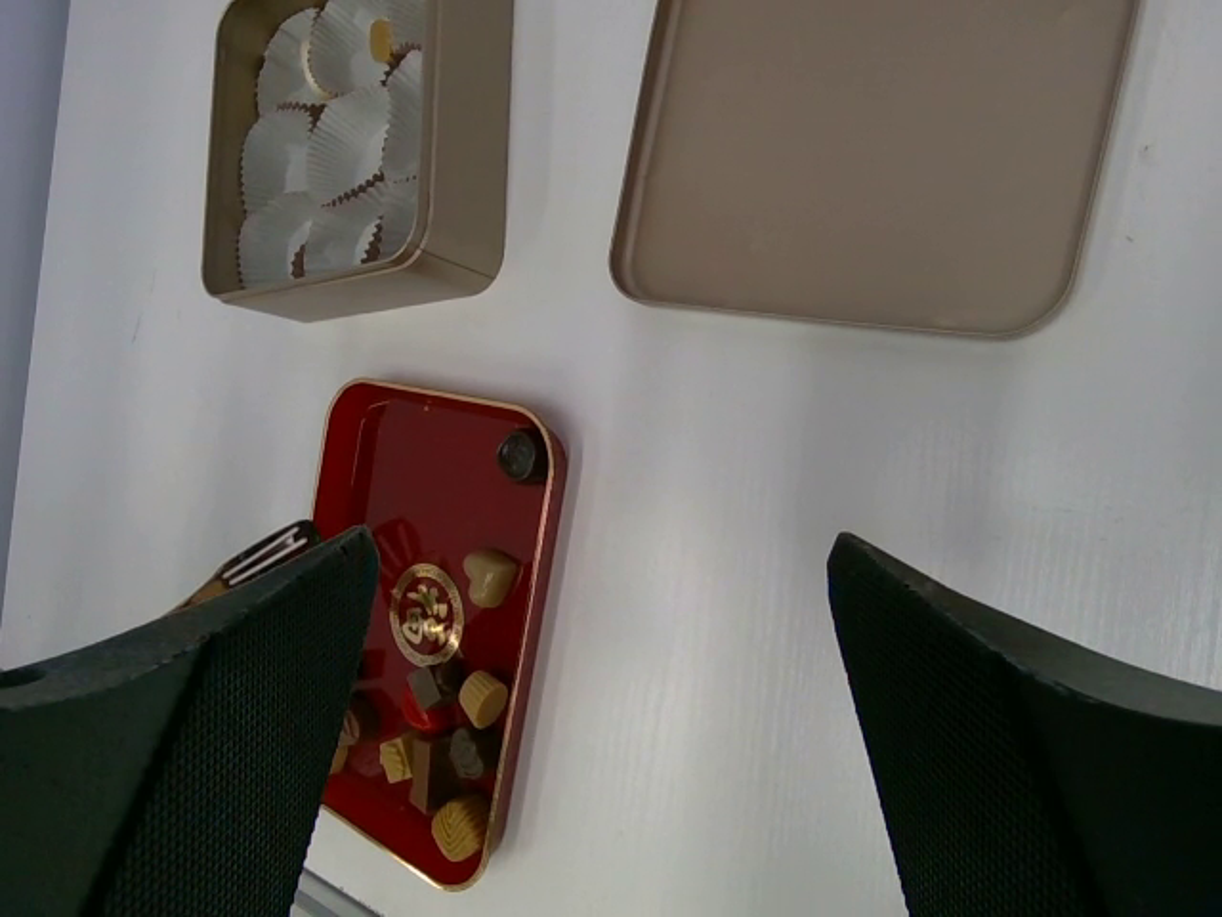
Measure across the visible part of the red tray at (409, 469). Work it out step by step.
True size ≈ 23.6 cm
Edge pixels: (380, 845), (455, 396)
Size in the image = sqrt((455 - 380)^2 + (845 - 396)^2) = 455 px
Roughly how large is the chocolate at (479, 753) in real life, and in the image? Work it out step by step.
True size ≈ 2.5 cm
Edge pixels: (449, 753), (499, 753)
Size in the image = 499 - 449 = 50 px
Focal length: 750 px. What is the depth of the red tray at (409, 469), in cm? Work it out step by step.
Distance from the camera = focal length * true size / size in the image = 750 * 23.6 / 455 = 38.9 cm
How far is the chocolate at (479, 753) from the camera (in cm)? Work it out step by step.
Distance from the camera = focal length * true size / size in the image = 750 * 2.5 / 50 = 37.5 cm
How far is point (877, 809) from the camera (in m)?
0.277
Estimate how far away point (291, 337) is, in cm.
48.3
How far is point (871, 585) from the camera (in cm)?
12.6
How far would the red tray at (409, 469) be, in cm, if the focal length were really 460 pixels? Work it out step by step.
Distance from the camera = focal length * true size / size in the image = 460 * 23.6 / 455 = 23.9 cm
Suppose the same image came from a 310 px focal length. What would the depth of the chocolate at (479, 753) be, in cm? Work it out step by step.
Distance from the camera = focal length * true size / size in the image = 310 * 2.5 / 50 = 15.5 cm
